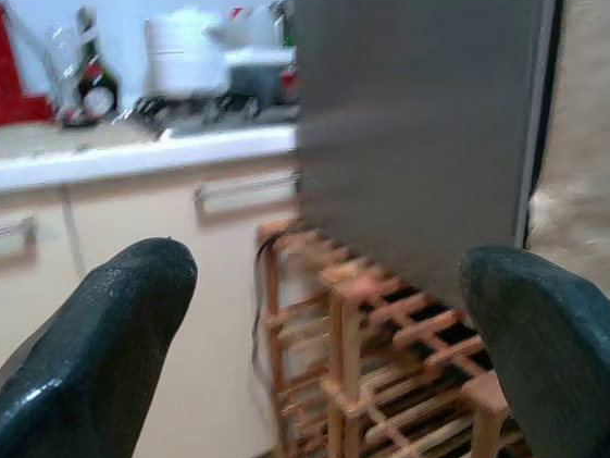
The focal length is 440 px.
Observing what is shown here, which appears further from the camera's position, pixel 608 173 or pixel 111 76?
pixel 111 76

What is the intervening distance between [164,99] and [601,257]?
852mm

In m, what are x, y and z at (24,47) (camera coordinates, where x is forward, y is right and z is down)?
(0.940, -0.618, -0.400)

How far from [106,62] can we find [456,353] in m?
1.000

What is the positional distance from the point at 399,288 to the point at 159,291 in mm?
512

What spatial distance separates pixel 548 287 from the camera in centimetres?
7.5

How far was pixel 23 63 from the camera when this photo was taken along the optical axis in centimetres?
95.1

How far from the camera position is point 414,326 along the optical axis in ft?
1.592

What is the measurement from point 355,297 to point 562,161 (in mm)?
271

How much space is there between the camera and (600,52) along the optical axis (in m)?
0.337

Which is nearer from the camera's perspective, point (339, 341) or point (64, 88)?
point (339, 341)

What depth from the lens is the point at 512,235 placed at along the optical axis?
0.409 metres

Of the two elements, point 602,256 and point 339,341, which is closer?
point 602,256

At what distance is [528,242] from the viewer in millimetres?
389

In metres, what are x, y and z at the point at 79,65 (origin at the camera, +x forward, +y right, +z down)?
(0.949, -0.498, -0.361)

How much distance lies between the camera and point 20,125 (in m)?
0.848

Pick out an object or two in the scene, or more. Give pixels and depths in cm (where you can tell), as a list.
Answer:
- dark bottle [97, 81]: 94.1 cm
- tall grey appliance panel [419, 109]
- white pot [185, 49]: 89.9 cm

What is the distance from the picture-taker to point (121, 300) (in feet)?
0.226
